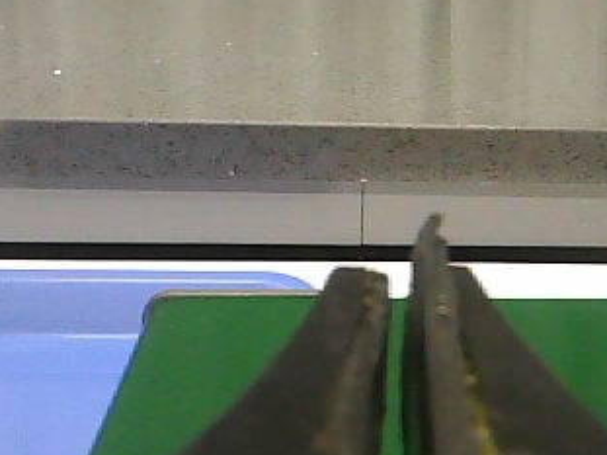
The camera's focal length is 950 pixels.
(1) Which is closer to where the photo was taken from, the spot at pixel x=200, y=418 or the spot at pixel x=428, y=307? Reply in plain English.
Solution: The spot at pixel x=428, y=307, by the look of it.
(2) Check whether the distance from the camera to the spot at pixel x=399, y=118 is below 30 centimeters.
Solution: No
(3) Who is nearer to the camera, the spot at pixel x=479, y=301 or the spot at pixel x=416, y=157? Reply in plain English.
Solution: Closer: the spot at pixel x=479, y=301
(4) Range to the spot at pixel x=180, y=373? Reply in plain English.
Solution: Its depth is about 39.8 centimeters.
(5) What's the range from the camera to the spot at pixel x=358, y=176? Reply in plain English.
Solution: Its depth is about 61.8 centimeters.
